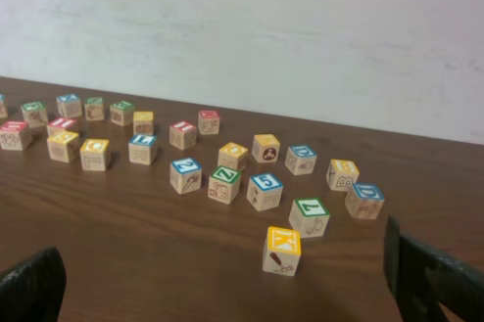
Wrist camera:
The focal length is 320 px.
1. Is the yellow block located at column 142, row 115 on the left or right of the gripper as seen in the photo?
Left.
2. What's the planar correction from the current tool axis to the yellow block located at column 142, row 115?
0.117 m to the left, 0.081 m down.
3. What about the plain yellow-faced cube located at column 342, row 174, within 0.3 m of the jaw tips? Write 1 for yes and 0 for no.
0
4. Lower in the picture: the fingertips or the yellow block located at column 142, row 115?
The fingertips.
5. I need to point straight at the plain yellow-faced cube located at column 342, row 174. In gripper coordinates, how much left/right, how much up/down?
0.161 m to the right, 0.124 m down.
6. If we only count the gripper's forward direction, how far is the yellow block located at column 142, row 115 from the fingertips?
Roughly 0.401 m.
